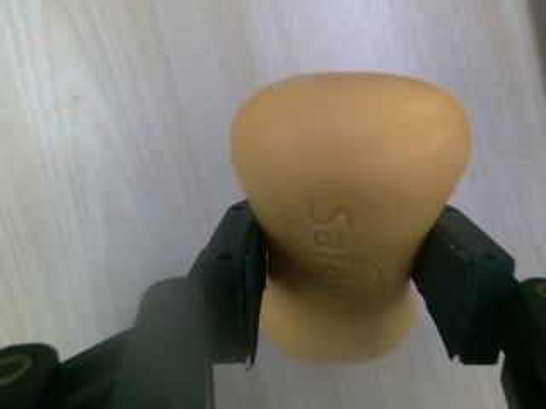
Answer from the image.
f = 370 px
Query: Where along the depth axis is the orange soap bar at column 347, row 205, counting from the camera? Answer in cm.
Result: I'd say 7.1cm.
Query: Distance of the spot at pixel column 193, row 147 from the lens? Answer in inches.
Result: Approximately 5.5in.
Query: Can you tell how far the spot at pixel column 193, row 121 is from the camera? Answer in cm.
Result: Estimated at 14.0cm.
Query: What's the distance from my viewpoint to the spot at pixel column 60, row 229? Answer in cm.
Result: I'd estimate 15.2cm.
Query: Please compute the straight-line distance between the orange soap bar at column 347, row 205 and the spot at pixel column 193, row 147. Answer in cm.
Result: 8.5cm or so.
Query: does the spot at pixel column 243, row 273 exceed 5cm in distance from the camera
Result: yes
